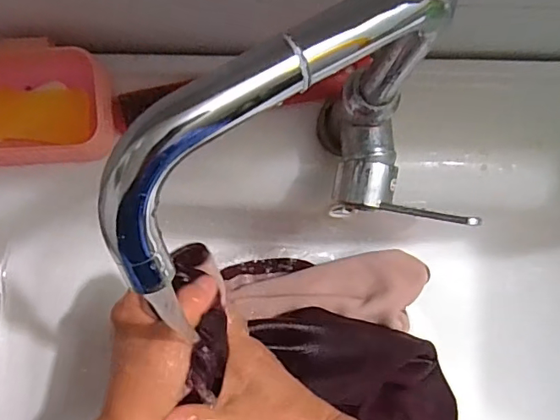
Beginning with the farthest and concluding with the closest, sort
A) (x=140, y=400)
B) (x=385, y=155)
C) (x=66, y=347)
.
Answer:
1. (x=66, y=347)
2. (x=385, y=155)
3. (x=140, y=400)

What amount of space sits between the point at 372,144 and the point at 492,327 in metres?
0.281

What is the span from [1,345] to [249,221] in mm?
236

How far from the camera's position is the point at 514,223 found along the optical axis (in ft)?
1.721

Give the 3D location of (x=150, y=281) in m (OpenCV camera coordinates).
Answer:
(-0.058, 0.032, 0.222)

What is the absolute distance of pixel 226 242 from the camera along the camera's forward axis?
51.7 cm

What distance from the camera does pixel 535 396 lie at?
501 millimetres

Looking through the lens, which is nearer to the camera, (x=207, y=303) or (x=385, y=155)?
(x=207, y=303)

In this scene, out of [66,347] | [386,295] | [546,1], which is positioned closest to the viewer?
[66,347]

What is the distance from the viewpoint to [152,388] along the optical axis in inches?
12.02

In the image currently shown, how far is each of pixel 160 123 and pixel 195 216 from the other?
28.9 cm

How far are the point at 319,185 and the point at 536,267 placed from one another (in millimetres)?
248

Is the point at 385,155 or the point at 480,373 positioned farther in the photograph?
the point at 480,373

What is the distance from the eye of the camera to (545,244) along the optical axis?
51.2 centimetres

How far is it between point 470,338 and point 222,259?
0.279 metres

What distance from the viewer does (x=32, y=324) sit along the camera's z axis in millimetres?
415

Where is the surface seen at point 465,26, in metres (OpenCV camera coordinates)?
(0.214, -0.209, 0.624)

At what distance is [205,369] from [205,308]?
0.143ft

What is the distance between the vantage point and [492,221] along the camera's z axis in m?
0.534

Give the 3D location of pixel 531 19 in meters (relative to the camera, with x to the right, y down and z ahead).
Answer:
(0.265, -0.198, 0.574)

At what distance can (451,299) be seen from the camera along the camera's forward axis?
1.821 feet

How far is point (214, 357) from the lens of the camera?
337 millimetres

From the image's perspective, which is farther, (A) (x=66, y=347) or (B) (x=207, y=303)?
(A) (x=66, y=347)
